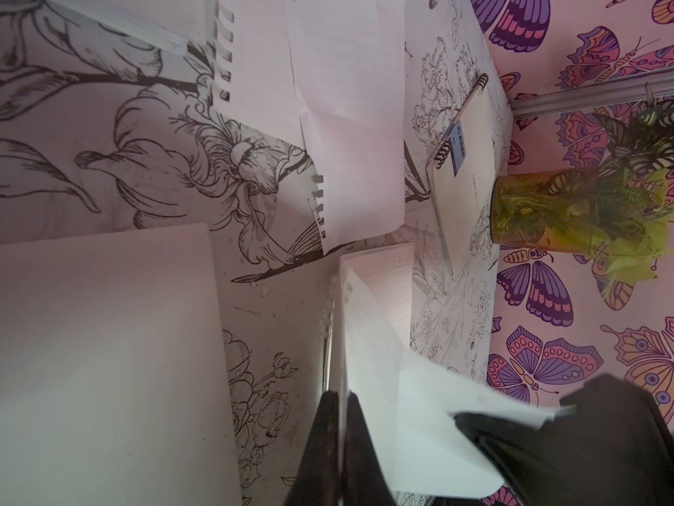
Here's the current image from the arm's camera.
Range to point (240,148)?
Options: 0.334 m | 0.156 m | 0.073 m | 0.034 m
0.156 m
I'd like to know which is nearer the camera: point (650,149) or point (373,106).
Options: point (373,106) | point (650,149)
point (373,106)
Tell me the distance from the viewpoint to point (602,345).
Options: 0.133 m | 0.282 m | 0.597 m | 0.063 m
0.597 m
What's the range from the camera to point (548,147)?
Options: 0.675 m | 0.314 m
0.675 m
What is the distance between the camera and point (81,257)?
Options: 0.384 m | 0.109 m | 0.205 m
0.109 m
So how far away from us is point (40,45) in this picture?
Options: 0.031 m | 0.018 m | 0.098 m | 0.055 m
0.098 m
